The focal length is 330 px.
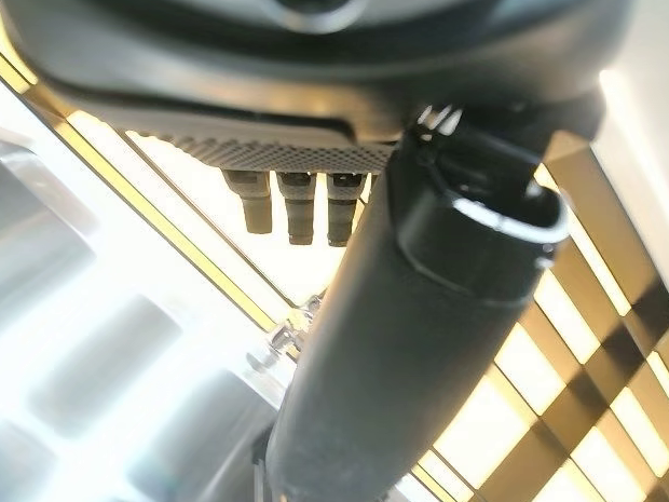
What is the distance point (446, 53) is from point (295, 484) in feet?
0.337

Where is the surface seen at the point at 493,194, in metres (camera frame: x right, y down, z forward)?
(0.027, -0.009, 0.054)

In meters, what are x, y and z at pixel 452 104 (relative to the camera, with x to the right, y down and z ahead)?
(0.018, -0.022, 0.050)

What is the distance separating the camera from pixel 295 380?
0.085 metres

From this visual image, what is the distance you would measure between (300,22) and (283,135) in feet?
0.073

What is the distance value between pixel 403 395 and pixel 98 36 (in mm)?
74

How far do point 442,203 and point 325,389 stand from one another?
0.157ft

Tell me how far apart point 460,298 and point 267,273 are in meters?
0.644

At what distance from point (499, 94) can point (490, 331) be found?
0.038 metres

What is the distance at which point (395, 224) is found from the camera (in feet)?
0.179

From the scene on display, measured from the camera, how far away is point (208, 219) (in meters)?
0.653

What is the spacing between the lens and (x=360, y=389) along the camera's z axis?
0.217ft

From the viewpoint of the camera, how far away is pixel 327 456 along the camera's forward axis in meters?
0.078

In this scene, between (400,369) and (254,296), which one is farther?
(254,296)

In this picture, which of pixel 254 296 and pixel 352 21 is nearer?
pixel 352 21

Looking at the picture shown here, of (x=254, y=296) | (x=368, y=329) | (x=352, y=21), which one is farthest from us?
(x=254, y=296)

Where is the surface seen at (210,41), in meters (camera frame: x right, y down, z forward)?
(-0.016, -0.027, 0.043)

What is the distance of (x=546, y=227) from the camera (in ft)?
0.169

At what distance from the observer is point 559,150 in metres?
0.054

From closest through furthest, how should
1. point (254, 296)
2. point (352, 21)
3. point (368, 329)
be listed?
point (352, 21) → point (368, 329) → point (254, 296)

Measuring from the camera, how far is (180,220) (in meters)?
0.637

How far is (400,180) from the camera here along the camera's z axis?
54 mm
